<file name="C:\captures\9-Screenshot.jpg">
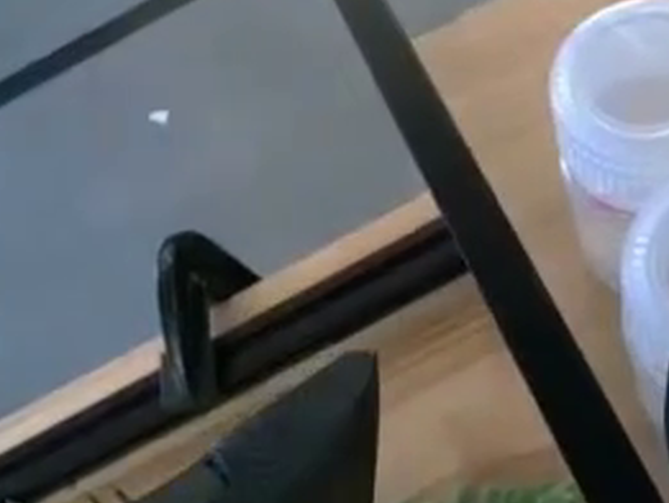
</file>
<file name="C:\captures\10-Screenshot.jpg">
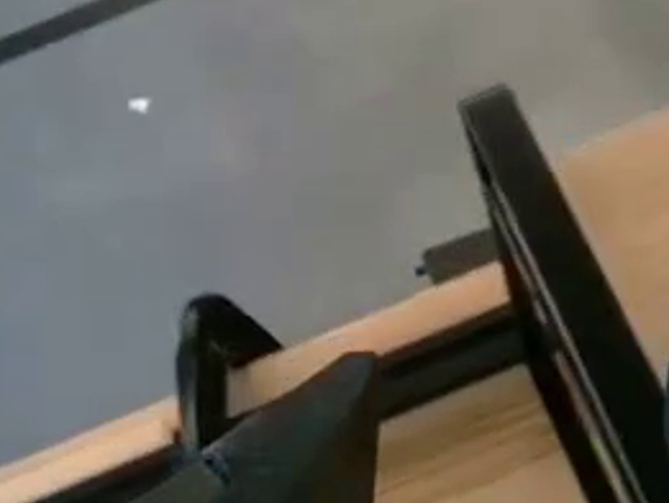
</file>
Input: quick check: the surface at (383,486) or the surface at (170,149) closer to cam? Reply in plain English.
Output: That's the surface at (383,486).
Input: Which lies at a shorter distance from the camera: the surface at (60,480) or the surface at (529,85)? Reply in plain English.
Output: The surface at (60,480) is the nearer one.
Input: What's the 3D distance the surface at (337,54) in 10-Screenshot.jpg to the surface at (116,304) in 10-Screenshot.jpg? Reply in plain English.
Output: Approximately 56.5 cm.
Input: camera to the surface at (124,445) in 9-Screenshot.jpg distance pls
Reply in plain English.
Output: About 36.6 cm.
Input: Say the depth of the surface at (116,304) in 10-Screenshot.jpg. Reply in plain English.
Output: The depth is 140.1 cm.
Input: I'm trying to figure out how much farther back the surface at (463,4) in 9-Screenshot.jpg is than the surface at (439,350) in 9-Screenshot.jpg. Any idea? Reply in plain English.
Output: The surface at (463,4) in 9-Screenshot.jpg is 111.4 cm farther back.
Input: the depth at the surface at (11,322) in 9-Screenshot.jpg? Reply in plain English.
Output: About 155.3 cm from the camera.
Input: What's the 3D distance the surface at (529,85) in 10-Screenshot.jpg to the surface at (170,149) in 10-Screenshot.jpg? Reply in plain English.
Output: About 63.3 cm.
